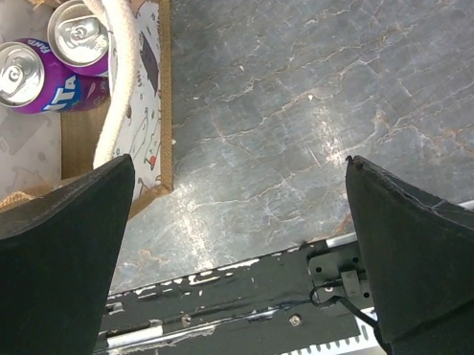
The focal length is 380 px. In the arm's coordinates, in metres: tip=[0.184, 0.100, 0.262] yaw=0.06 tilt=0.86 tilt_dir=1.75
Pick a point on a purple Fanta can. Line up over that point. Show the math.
Purple Fanta can: at (27, 78)
Going straight down, the gripper lands at: (271, 133)
Gap right in the picture ~ -0.194 m
Gap up in the picture ~ 0.050 m
Picture right, in the arm's axes = (cos(yaw), sin(yaw)) = (cos(0.06), sin(0.06)) = (0.998, 0.060)
Picture up, in the arm's axes = (-sin(yaw), cos(yaw)) = (-0.060, 0.998)
Move = gap right * picture right + gap up * picture up = -0.194 * (0.998, 0.060) + 0.050 * (-0.060, 0.998) = (-0.197, 0.038) m
Goal = tip + move = (0.184, 0.100) + (-0.197, 0.038) = (-0.013, 0.138) m
Distance to move = sqrt((-0.197)**2 + 0.038**2) = 0.201 m
Lined up to begin with (within 0.02 m)? 0.201 >= 0.02, so no
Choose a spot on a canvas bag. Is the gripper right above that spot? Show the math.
Canvas bag: at (1, 157)
Going straight down, the gripper lands at: (271, 133)
Gap right in the picture ~ -0.234 m
Gap up in the picture ~ -0.018 m
Picture right, in the arm's axes = (cos(yaw), sin(yaw)) = (cos(0.06), sin(0.06)) = (0.998, 0.060)
Picture up, in the arm's axes = (-sin(yaw), cos(yaw)) = (-0.060, 0.998)
Move = gap right * picture right + gap up * picture up = -0.234 * (0.998, 0.060) + (-0.018) * (-0.060, 0.998) = (-0.232, -0.032) m
Goal = tip + move = (0.184, 0.100) + (-0.232, -0.032) = (-0.048, 0.068) m
Distance to move = sqrt((-0.232)**2 + (-0.032)**2) = 0.234 m
Lined up (within 0.02 m)? 0.234 >= 0.02, so no
